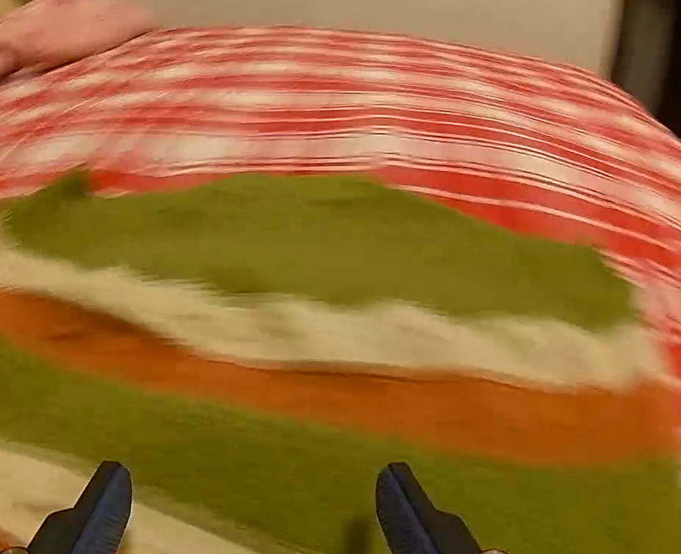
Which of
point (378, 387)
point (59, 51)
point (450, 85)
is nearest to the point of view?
point (378, 387)

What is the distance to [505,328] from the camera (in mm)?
189

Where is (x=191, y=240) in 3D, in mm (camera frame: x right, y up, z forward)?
(-88, 23, 259)

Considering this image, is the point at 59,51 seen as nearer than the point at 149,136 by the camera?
No

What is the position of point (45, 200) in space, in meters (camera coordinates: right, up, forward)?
(-0.202, 0.062, 0.265)

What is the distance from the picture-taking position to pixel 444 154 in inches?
15.24

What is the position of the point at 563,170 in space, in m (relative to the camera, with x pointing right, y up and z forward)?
(0.227, 0.113, 0.407)

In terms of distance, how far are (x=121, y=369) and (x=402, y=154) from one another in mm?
296

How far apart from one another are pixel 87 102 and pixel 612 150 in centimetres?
71.5

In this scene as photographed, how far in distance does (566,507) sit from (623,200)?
0.368 m

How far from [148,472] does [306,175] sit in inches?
9.64

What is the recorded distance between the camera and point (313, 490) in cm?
13.5

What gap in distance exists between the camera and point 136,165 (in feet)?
1.189

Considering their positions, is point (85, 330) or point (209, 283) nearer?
point (85, 330)

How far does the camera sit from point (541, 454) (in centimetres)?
14.3

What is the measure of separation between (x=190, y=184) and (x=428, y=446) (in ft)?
0.894

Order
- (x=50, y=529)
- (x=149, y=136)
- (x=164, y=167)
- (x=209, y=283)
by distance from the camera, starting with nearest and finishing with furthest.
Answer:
1. (x=50, y=529)
2. (x=209, y=283)
3. (x=164, y=167)
4. (x=149, y=136)

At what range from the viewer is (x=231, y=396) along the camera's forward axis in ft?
0.530

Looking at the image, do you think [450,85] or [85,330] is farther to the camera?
[450,85]

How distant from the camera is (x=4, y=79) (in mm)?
785

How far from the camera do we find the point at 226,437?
147 millimetres

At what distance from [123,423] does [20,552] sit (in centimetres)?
9.6

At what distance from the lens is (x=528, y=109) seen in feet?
1.957
